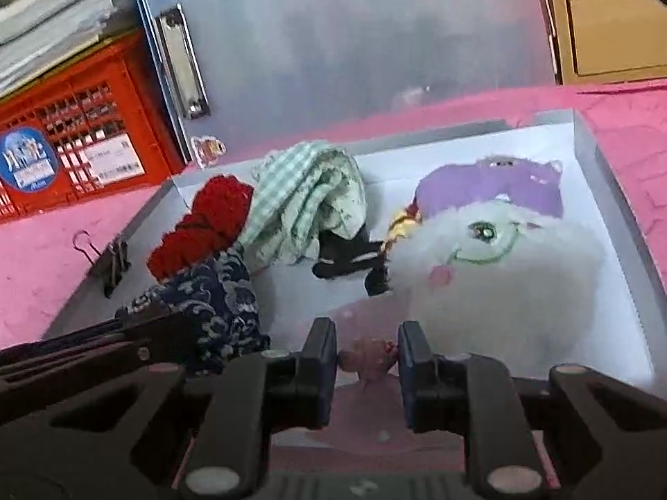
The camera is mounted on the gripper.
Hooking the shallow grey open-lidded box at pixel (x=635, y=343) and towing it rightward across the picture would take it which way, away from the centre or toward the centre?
away from the centre
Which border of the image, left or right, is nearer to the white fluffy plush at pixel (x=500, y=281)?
right
